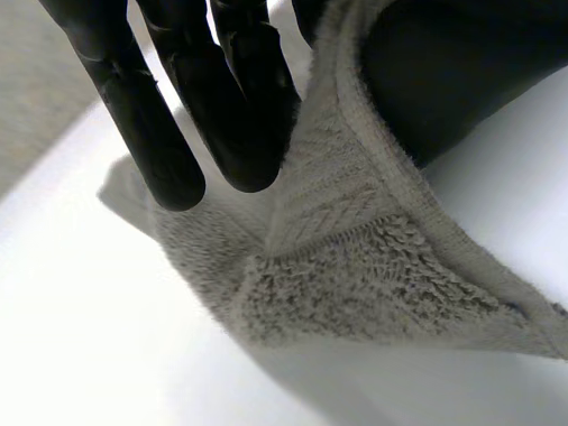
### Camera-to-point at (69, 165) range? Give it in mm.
561 millimetres

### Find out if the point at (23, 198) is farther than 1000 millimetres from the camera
No

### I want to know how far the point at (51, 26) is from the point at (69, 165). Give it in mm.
199 millimetres

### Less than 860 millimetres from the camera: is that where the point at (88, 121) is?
Yes

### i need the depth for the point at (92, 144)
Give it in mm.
561 millimetres

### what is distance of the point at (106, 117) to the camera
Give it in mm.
597 millimetres

